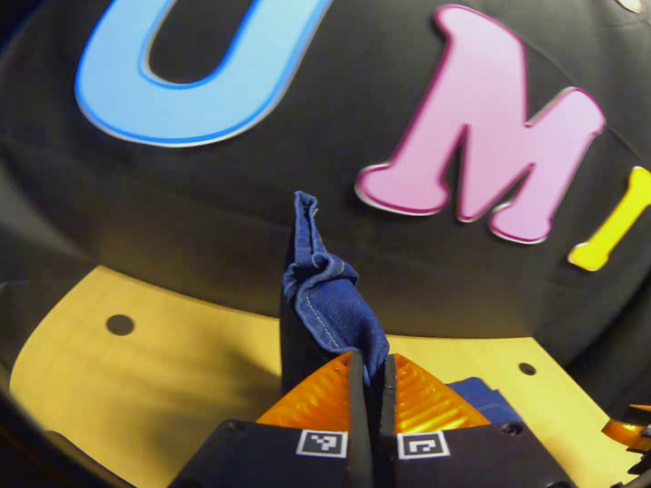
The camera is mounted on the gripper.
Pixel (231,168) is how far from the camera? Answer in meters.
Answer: 0.378 meters
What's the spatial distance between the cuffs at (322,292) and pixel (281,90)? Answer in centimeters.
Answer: 31.1 centimeters
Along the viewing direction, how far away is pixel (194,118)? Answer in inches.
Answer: 13.1 inches
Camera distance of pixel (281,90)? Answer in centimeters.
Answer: 33.1 centimeters
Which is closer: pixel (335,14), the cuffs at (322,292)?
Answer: the cuffs at (322,292)
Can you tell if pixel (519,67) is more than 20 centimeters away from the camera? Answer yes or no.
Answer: yes
